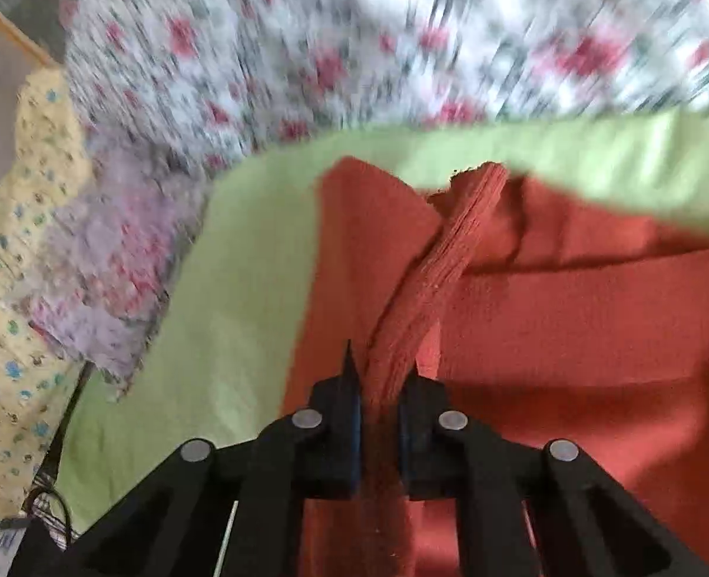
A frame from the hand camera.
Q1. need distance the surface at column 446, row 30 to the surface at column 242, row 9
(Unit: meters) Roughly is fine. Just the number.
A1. 0.14

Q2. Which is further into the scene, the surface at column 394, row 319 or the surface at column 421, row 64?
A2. surface at column 421, row 64

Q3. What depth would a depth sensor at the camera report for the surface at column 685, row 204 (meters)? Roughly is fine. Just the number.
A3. 0.12

